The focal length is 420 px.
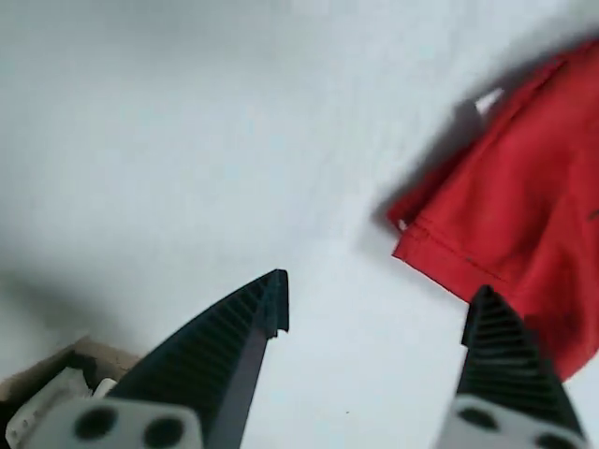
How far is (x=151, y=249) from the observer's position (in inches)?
9.44

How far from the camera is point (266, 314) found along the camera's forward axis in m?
0.12

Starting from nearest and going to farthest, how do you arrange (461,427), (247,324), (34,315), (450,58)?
(461,427) < (247,324) < (450,58) < (34,315)

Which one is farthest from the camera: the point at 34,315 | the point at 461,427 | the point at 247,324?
the point at 34,315

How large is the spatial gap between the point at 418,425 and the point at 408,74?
0.23m

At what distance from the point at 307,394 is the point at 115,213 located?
167 mm

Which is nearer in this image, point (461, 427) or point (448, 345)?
point (461, 427)

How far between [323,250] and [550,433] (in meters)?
0.18

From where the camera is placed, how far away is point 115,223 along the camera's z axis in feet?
0.77

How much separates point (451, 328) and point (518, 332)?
0.18 metres

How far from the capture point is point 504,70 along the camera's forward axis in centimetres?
21.1

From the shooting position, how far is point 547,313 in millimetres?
235

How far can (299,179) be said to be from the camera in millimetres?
227

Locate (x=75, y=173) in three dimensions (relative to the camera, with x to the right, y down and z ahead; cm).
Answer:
(-11.4, -2.3, 22.2)

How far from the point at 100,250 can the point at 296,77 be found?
14.3 cm

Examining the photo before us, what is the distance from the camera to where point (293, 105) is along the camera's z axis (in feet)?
0.70

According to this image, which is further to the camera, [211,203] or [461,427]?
[211,203]

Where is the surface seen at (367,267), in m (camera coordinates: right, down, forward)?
(0.043, 0.029, 0.248)

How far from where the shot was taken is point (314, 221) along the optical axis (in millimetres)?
236

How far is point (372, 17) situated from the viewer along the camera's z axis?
0.654 ft

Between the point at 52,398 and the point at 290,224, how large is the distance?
0.17 meters

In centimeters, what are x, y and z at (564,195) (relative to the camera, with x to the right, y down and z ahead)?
(13.5, -1.1, 21.3)
